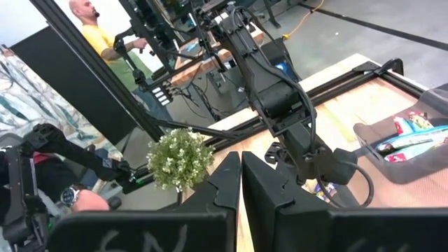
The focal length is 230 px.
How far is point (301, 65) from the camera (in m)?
2.69
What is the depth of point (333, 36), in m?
2.82
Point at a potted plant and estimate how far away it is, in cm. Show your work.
Position in the image: (179, 156)
Endpoints: (154, 175), (204, 145)
Apparent size = sqrt((204 - 154)^2 + (175 - 145)^2) = 58 px
Real size: about 15.7 cm
Distance = focal length * real size / apparent size = 230 * 15.7 / 58 = 62.3 cm
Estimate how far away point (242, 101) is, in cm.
255.3
